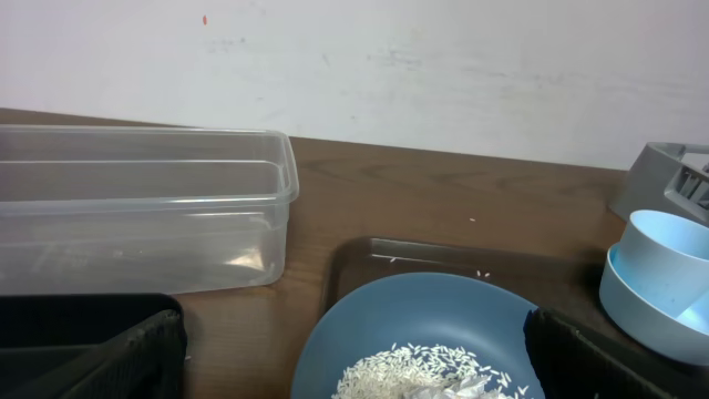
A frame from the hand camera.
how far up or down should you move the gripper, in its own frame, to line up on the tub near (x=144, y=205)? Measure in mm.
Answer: The up/down move of the end effector in its own frame that lines it up with the tub near (x=144, y=205) is 38 mm down.
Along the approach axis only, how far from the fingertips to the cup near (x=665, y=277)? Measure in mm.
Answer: About 163 mm.
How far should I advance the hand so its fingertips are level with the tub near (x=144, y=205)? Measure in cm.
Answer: 14.6 cm more.
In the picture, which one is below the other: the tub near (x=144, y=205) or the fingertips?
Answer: In the picture, the fingertips are below the tub near (x=144, y=205).
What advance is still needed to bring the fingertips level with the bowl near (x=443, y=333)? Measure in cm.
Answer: Looks like 14.8 cm.
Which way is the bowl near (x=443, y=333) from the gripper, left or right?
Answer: The bowl near (x=443, y=333)? right.
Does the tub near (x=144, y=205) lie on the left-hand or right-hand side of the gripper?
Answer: Easy: left.
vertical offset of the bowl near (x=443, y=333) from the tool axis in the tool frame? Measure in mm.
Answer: Move the gripper 158 mm down.
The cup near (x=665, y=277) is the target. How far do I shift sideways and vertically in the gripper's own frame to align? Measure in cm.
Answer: Shift 25.2 cm to the right and 11.3 cm down.
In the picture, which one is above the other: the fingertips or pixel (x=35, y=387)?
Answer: The fingertips appear above pixel (x=35, y=387) in the picture.
